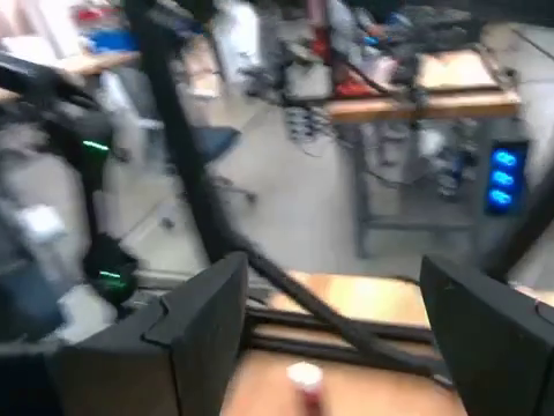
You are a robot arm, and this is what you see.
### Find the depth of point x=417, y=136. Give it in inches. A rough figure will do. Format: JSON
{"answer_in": 107}

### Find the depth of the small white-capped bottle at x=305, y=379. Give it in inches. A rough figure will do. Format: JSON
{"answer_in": 17}

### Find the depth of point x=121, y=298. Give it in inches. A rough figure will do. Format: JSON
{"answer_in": 27}

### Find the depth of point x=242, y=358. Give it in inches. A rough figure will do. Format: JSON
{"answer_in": 24}

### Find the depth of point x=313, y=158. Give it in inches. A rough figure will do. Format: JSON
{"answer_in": 127}

